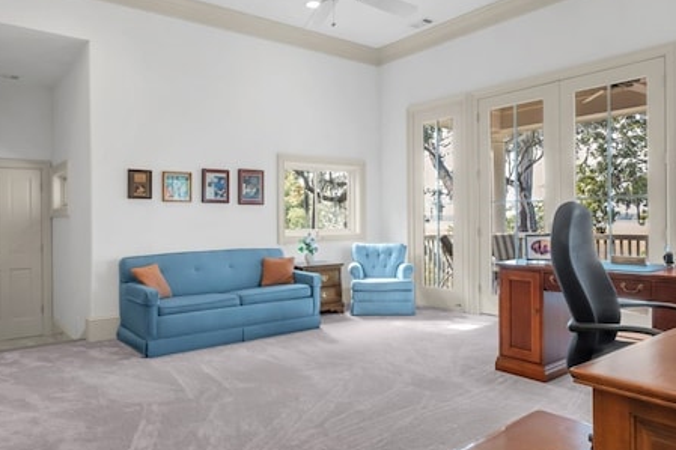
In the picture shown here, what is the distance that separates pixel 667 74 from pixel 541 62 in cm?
127

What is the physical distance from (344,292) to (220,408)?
404cm

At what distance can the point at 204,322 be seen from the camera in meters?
4.66

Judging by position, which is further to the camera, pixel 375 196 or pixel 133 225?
pixel 375 196

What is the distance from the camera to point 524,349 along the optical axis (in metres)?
3.74

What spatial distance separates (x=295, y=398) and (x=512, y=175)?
3.88 metres

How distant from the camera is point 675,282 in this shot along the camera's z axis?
305cm

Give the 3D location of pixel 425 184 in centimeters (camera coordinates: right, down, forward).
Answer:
(114, -52, 701)

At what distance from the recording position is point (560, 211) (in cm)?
233

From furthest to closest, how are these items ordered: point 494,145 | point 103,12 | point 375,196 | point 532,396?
point 375,196
point 494,145
point 103,12
point 532,396

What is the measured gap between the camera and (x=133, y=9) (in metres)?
5.40

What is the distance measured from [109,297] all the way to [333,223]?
3085 millimetres

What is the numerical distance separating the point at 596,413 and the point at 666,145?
4.51 metres

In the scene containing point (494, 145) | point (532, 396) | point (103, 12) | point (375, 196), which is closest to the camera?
point (532, 396)

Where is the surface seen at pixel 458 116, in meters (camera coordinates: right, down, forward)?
(1.46, -1.31, 6.55)

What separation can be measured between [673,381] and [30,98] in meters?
7.03

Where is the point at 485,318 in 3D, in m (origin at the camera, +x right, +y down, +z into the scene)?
(1.68, 1.07, 6.05)

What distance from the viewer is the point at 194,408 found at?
10.3 feet

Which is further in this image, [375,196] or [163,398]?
[375,196]

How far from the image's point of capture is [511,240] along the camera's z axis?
607 centimetres

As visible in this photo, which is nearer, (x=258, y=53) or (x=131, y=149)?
(x=131, y=149)

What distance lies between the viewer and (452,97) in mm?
6592

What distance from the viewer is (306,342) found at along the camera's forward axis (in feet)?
16.1
